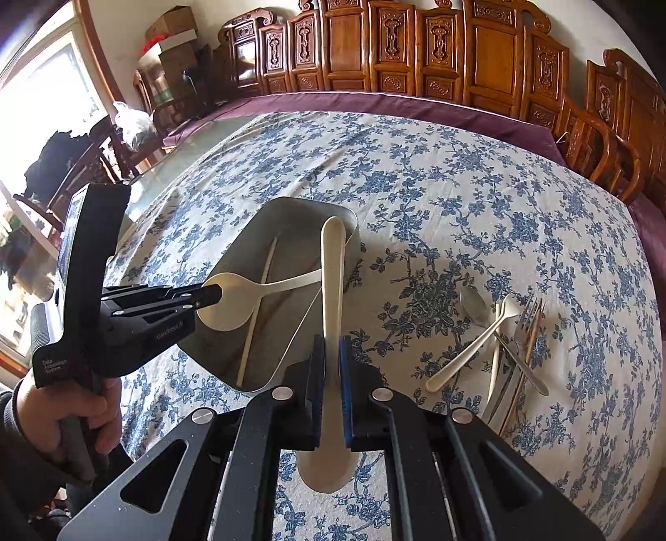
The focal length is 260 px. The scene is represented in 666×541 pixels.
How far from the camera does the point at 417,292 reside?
25.9cm

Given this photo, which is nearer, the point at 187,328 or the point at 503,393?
the point at 187,328

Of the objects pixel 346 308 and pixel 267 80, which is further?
pixel 267 80

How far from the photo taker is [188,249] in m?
0.358

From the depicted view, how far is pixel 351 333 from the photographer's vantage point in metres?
0.246

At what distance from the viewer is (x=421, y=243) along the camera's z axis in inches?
11.47

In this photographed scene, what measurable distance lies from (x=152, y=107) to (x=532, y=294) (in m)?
2.092

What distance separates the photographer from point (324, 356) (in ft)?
0.353

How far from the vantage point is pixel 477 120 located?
695 mm

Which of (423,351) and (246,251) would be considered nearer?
(423,351)

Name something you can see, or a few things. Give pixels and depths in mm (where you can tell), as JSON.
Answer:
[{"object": "purple cloth", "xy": [374, 104], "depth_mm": 842}, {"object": "white plastic bag", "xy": [133, 124]}, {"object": "bright window", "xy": [45, 99]}]

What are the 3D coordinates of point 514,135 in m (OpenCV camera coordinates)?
(0.642, -0.509, 0.618)

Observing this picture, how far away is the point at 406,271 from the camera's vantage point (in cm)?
27.4

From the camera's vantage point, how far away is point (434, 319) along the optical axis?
0.785ft

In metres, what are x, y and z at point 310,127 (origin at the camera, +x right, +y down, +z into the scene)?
(-0.050, -0.365, 0.529)

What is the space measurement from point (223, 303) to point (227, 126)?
28.54 inches

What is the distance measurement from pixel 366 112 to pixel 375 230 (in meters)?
0.740

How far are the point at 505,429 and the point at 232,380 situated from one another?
27.2 centimetres
